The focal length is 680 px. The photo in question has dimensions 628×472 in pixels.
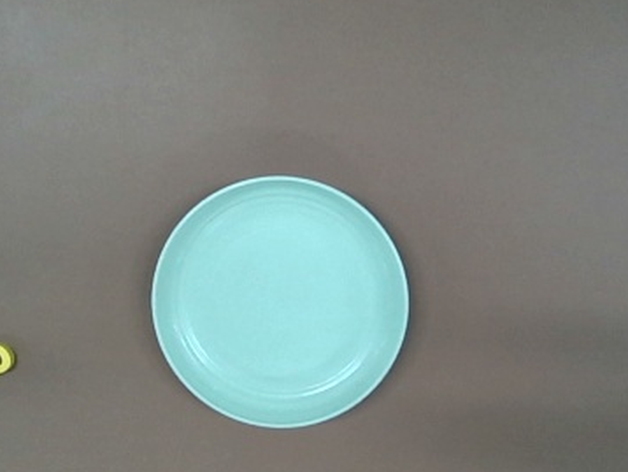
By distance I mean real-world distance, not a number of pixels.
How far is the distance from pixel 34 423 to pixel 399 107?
0.403 m

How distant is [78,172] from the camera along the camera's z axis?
0.543 m

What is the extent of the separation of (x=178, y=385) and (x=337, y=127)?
0.248m

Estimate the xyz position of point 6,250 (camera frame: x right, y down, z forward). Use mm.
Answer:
(-253, 12, 552)

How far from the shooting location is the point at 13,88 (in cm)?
53.7

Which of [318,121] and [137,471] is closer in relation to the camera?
[318,121]

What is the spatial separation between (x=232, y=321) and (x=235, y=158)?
0.130 metres

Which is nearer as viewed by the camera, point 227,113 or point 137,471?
point 227,113

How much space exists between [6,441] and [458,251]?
41.7cm

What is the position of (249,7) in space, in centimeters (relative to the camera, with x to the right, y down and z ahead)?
(-4.9, -17.1, 52.4)

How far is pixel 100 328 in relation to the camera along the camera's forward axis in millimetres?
557

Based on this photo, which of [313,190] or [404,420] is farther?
[404,420]

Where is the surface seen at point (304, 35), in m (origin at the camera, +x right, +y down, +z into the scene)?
(-0.008, -0.150, 0.525)

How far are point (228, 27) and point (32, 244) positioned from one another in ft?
0.771

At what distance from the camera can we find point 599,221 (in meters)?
0.531

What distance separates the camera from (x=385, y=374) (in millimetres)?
530

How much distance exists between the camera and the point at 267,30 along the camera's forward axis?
525mm

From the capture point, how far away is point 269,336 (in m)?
0.547

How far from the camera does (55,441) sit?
22.41 inches

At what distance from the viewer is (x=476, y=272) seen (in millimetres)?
539

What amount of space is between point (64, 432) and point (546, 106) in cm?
47.5
